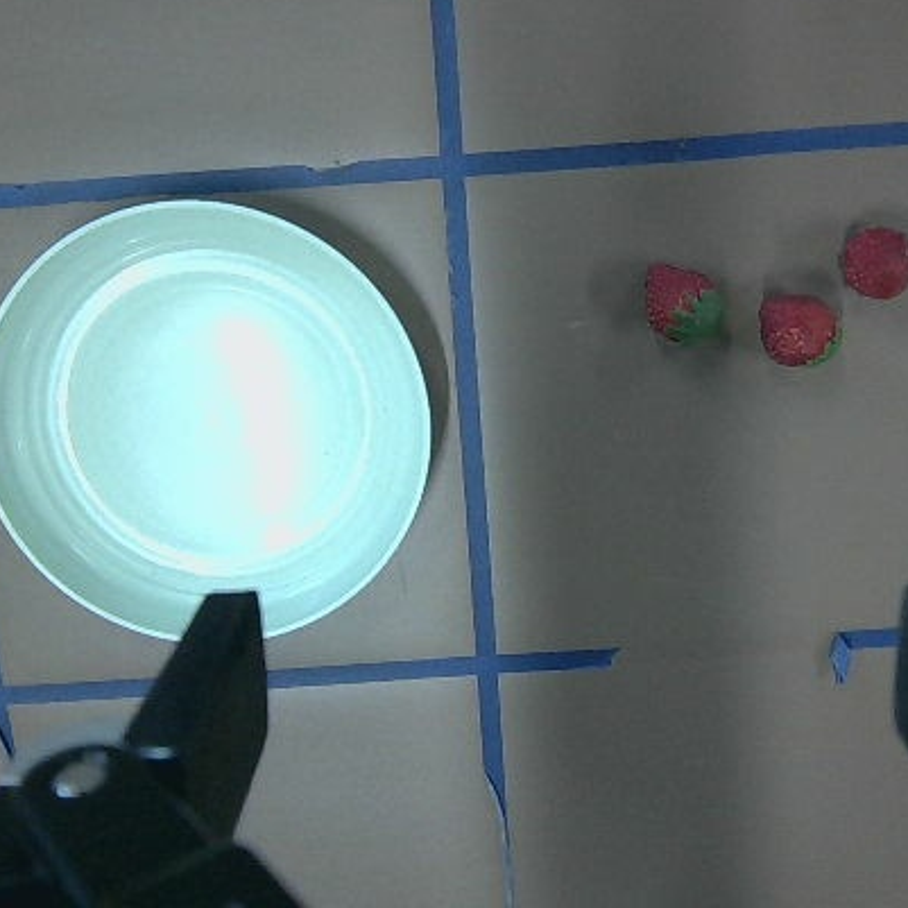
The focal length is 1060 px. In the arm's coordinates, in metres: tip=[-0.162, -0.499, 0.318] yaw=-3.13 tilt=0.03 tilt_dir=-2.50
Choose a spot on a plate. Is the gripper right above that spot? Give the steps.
Plate: pixel (200, 404)
Going straight down, the gripper lands at: (526, 312)
Error right in the image ≈ -0.147 m
Error up in the image ≈ -0.039 m
Image right, in the arm's axes = (cos(yaw), sin(yaw)) = (cos(-3.13), sin(-3.13)) = (-1.000, -0.012)
Image up, in the arm's axes = (-sin(yaw), cos(yaw)) = (0.012, -1.000)
Move = error right × image right + error up × image up = -0.147 × (-1.000, -0.012) + (-0.039) × (0.012, -1.000) = (0.147, 0.041) m
Goal = tip + move = (-0.162, -0.499) + (0.147, 0.041) = (-0.015, -0.458) m
Length of the move = √(0.147² + 0.041²) = 0.153 m
Lined up (within 0.02 m)? 0.153 ≥ 0.02, so no
